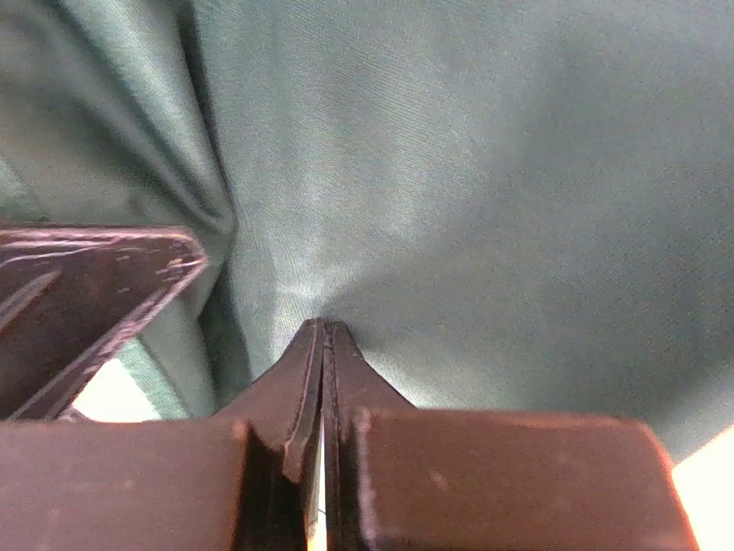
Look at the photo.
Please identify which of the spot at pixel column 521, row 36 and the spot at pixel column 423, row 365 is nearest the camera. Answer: The spot at pixel column 521, row 36 is in front.
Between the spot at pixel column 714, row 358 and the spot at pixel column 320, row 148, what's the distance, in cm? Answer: Approximately 9.2 cm.
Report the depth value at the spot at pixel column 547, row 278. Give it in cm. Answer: About 10.9 cm.
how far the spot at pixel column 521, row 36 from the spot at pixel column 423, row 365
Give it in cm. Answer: roughly 8.4 cm
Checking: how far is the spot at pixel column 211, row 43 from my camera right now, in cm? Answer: I'd say 11.7 cm.
